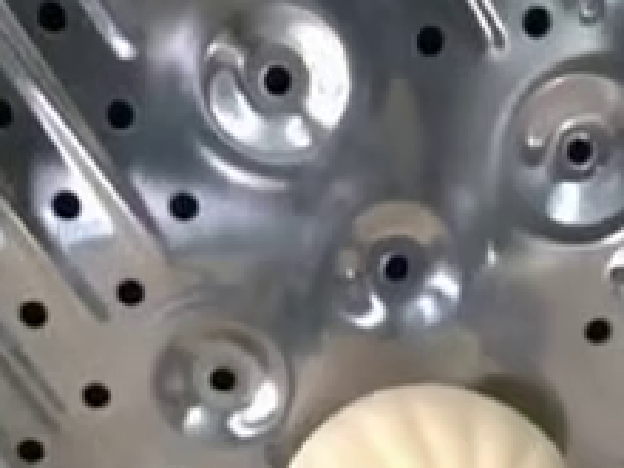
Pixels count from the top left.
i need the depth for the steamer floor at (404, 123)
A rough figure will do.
approx. 219 millimeters
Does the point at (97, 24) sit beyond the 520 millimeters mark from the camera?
nope
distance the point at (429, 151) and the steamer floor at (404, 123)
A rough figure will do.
approx. 9 millimeters
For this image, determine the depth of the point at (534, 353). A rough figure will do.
approx. 228 millimeters
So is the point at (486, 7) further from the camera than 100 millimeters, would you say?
yep
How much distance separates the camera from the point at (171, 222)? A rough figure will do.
approx. 225 millimeters
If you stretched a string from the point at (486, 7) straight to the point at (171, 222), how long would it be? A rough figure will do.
approx. 88 millimeters
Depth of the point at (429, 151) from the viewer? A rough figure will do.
approx. 220 millimeters
